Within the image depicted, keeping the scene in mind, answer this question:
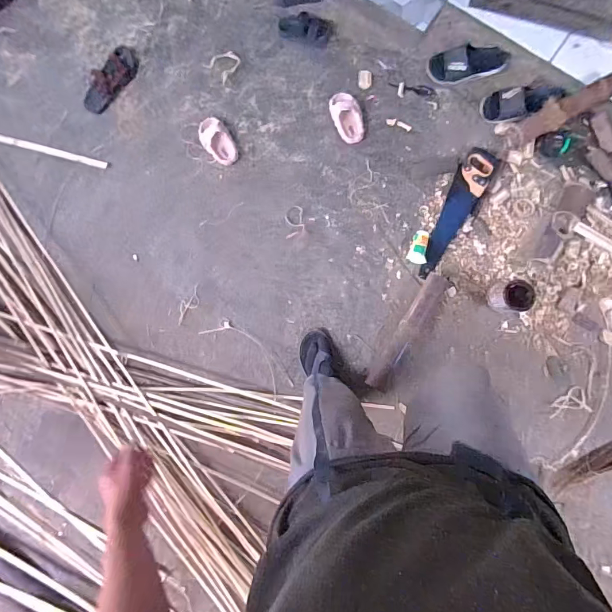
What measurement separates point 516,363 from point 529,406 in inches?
5.75

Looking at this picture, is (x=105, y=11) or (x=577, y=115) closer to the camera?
(x=577, y=115)

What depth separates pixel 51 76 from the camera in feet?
5.161

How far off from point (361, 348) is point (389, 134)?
777mm

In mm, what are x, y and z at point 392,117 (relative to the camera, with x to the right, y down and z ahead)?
(314, -682, 1500)

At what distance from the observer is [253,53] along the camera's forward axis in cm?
153.7

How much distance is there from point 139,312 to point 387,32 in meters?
1.331

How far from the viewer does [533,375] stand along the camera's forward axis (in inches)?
55.02

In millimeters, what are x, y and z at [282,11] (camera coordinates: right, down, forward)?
(-85, -1083, 1525)

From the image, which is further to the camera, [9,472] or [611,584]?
[9,472]

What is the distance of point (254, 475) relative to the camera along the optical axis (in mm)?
1422

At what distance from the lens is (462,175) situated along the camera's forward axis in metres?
1.436

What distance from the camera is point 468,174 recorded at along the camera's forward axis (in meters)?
1.429

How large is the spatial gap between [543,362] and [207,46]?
1.645 metres

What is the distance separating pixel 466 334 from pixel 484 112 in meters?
0.774

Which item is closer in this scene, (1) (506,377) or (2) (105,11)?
(1) (506,377)

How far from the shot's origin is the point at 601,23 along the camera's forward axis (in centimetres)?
130.8

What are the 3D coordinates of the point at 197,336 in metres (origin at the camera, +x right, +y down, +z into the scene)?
(-0.387, 0.110, 1.483)

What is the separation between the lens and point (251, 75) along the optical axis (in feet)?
5.034

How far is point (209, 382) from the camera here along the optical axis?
1.461m

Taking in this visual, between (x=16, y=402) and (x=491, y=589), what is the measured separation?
5.553 ft
